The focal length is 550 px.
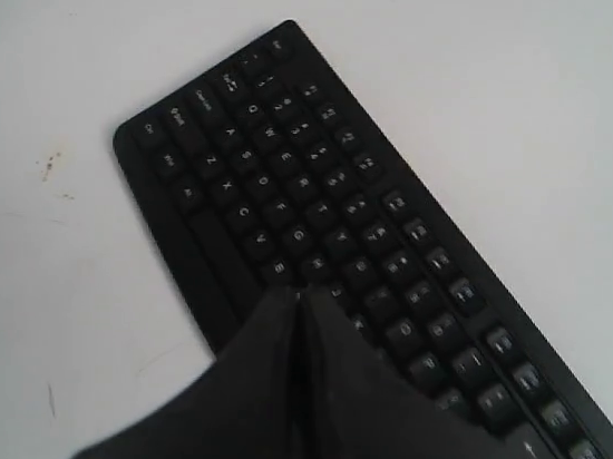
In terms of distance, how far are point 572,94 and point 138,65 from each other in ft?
0.89

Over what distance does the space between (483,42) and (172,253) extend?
22.9cm

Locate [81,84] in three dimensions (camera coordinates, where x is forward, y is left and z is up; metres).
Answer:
(0.358, 0.149, 0.097)

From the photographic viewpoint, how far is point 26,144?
350 millimetres

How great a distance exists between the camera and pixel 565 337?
11.53 inches

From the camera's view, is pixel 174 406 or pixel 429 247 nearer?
pixel 174 406

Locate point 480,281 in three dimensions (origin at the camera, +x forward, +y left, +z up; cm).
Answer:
(28.7, -8.9, -2.6)

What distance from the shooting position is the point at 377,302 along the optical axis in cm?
28.7

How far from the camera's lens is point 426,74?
1.116ft

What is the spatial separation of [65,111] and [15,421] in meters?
0.19

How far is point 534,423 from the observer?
0.878 feet

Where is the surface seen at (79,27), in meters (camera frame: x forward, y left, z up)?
(0.370, 0.156, 0.139)

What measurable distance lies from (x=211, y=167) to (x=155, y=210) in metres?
0.04

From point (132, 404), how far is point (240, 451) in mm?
271

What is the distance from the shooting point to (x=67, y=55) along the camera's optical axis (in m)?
0.36

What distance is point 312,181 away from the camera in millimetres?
309

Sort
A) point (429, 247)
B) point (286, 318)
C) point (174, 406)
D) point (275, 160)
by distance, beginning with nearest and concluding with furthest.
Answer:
point (174, 406) → point (286, 318) → point (429, 247) → point (275, 160)

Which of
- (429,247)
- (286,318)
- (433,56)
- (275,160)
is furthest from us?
(433,56)

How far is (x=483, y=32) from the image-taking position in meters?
0.34

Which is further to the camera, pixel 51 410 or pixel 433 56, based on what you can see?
pixel 433 56

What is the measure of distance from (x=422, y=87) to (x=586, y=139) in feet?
0.32

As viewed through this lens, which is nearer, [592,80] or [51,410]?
[51,410]

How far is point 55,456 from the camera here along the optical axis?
0.30 meters
